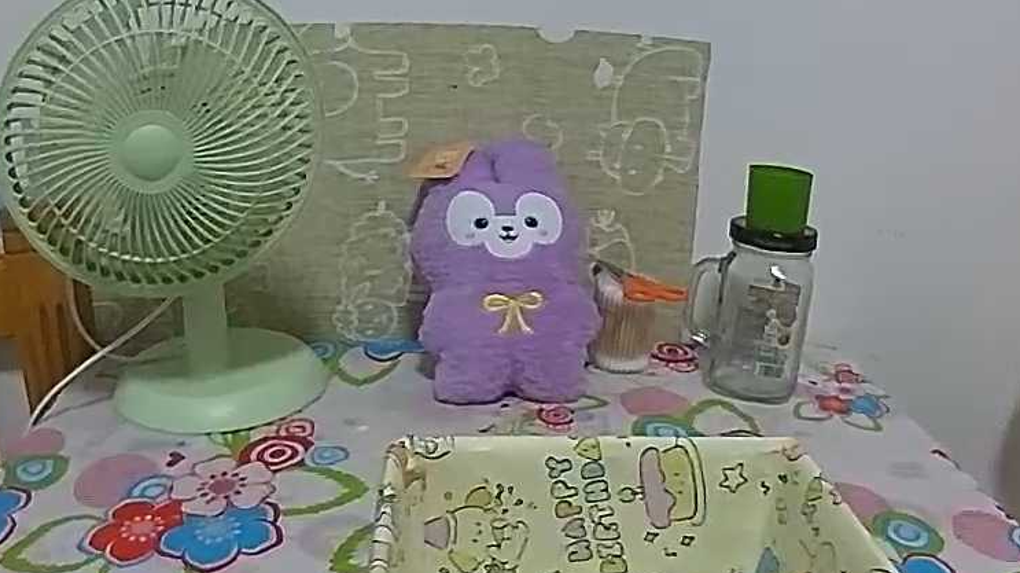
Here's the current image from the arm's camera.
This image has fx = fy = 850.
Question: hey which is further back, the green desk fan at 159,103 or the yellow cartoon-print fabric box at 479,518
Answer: The green desk fan

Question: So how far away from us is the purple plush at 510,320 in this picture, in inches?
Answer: 25.0 in

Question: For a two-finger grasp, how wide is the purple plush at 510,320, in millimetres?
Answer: 123 mm

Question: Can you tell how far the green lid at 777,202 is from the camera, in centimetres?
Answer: 61.6 cm

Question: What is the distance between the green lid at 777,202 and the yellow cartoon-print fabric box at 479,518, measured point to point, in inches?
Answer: 15.1 in

